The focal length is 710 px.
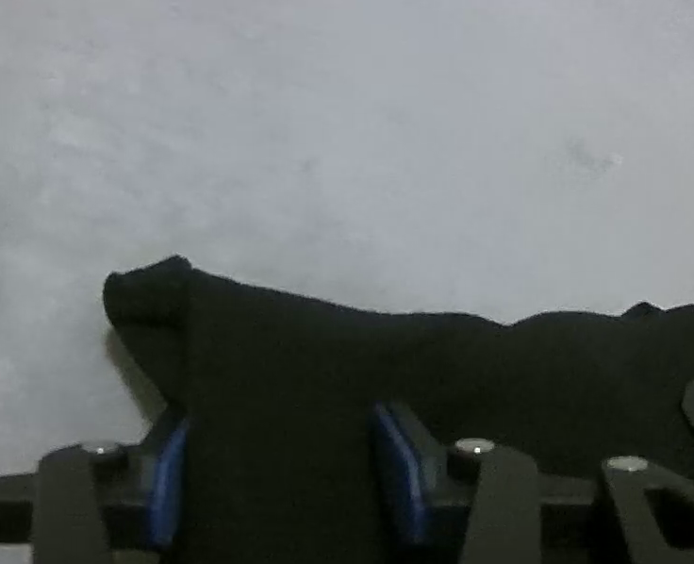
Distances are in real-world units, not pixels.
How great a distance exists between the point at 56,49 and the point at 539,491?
254 millimetres

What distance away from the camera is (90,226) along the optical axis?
201 millimetres

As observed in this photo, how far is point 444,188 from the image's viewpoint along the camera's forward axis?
27.8 cm

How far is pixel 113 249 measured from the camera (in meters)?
0.198

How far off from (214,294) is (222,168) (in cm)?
8.4

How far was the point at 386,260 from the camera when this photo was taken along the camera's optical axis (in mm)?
234

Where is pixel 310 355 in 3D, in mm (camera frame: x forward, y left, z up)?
(166, 8, -17)

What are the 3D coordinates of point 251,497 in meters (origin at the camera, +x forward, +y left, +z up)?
(0.137, 0.019, -0.044)

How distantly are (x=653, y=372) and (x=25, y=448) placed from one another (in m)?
0.175

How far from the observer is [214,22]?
31.8 centimetres

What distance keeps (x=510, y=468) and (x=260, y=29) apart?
0.279 meters

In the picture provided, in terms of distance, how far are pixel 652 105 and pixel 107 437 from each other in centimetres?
41.4

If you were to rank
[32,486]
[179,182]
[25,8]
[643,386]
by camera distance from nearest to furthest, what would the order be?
[32,486] → [643,386] → [179,182] → [25,8]

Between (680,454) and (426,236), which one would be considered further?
(426,236)

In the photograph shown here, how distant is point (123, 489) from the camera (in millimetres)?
91

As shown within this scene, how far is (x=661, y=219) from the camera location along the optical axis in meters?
0.324

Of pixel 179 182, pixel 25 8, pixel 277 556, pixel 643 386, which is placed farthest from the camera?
pixel 25 8

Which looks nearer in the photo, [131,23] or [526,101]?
[131,23]

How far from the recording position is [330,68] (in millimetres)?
319

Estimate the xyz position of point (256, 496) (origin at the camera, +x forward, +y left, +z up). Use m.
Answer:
(0.138, 0.018, -0.044)

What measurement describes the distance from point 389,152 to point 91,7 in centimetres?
15.4

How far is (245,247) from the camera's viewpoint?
0.216 m

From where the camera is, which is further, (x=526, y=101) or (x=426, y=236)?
(x=526, y=101)
